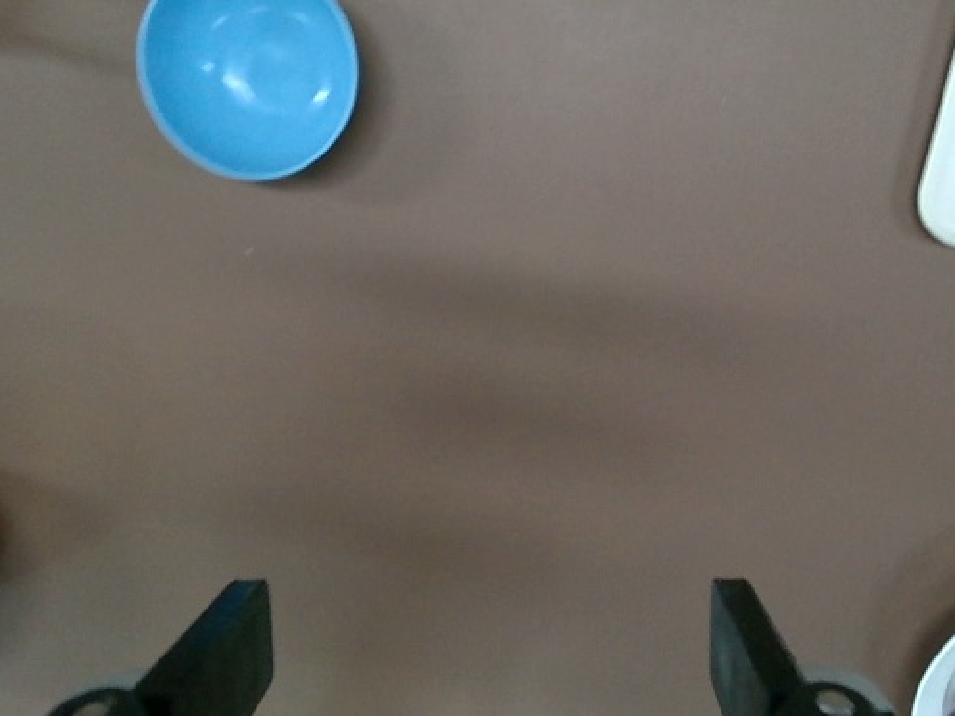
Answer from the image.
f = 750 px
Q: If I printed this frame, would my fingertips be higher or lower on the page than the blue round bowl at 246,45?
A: lower
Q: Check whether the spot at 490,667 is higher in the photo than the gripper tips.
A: no
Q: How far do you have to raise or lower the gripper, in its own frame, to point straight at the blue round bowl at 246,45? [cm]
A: 21.0cm up
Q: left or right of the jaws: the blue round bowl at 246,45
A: left
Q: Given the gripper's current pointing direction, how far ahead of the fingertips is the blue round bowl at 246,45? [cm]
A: 34.0cm
